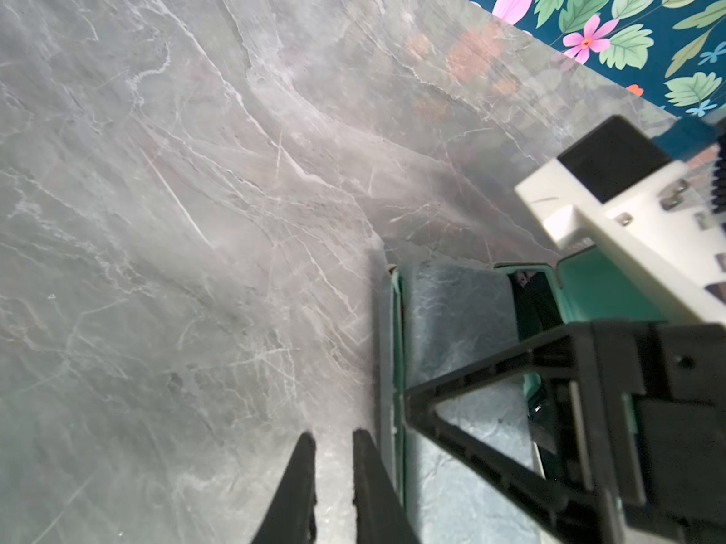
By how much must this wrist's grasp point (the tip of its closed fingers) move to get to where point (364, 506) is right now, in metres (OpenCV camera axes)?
(0.006, -0.002, -0.028)

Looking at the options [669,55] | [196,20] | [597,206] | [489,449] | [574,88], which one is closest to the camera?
[489,449]

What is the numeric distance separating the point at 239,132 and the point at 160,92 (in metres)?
0.050

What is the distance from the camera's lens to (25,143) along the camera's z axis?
14.6 cm

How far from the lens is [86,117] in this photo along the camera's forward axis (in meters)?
0.161

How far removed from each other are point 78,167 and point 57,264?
0.051m

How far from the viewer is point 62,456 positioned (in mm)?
120

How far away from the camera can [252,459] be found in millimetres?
146

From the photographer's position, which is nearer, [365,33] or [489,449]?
[489,449]

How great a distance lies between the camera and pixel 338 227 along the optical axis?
20.3cm

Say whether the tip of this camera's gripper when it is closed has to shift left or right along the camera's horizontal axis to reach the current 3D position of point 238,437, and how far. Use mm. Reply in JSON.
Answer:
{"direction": "left", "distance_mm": 56}

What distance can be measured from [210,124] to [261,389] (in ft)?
0.512

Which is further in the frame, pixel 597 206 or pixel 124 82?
pixel 124 82

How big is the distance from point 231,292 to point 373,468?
4.79 inches

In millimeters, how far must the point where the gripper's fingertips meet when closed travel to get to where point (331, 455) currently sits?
79

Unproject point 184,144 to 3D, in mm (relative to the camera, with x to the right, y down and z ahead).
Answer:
(-108, -72, 178)

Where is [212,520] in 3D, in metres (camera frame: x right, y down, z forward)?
(-0.069, 0.106, 0.134)

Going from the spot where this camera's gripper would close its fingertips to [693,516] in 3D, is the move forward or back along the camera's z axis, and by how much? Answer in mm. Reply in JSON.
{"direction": "back", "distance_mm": 19}

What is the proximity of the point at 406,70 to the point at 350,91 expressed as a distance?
0.237ft

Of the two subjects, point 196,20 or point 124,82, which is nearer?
point 124,82

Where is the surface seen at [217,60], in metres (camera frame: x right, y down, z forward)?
(-0.102, -0.137, 0.205)

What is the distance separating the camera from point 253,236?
0.585 feet

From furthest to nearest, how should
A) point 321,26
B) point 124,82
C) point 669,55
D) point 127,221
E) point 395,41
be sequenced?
point 669,55, point 395,41, point 321,26, point 124,82, point 127,221

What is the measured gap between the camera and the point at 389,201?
226 millimetres

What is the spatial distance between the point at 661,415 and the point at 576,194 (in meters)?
0.085

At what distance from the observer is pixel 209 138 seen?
186mm

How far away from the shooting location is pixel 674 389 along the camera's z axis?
0.082 m
